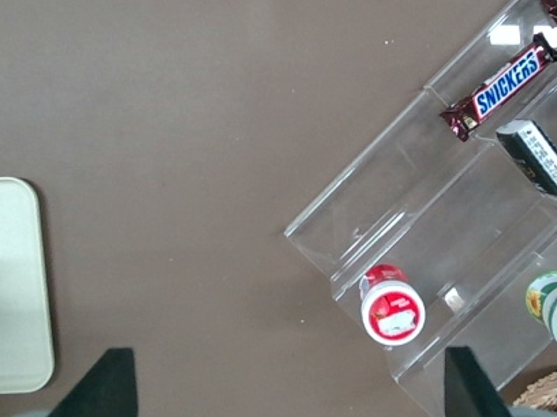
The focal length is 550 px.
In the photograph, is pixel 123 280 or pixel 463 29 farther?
pixel 123 280

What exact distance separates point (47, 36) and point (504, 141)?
1.642ft

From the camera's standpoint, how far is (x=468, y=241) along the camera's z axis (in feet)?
1.997

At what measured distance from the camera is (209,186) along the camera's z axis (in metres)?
0.629

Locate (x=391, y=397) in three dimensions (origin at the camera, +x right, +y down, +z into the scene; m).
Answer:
(0.134, 0.224, 0.654)

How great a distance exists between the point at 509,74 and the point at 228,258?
1.198ft

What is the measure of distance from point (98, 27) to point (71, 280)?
289mm

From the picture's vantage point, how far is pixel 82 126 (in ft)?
2.066

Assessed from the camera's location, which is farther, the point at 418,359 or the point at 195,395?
the point at 195,395

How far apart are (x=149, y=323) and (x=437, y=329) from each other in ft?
1.081

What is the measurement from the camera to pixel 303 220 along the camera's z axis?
624 mm

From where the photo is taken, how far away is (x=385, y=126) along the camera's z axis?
0.607 meters

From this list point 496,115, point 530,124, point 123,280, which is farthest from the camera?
point 123,280

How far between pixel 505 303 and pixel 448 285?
0.353 ft

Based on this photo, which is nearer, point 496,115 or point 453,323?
point 453,323

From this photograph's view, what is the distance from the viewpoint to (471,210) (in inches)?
23.77

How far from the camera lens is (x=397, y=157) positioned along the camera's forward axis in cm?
60.7

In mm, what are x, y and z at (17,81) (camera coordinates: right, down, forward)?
(-290, -144, 628)

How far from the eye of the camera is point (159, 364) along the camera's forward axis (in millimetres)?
667

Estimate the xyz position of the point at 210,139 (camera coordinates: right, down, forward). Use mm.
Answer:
(-76, -79, 621)

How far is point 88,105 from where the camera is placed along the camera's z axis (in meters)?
0.626

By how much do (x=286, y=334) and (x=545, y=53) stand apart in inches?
16.33

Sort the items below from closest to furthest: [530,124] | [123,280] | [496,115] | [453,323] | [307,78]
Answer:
[530,124]
[453,323]
[496,115]
[307,78]
[123,280]
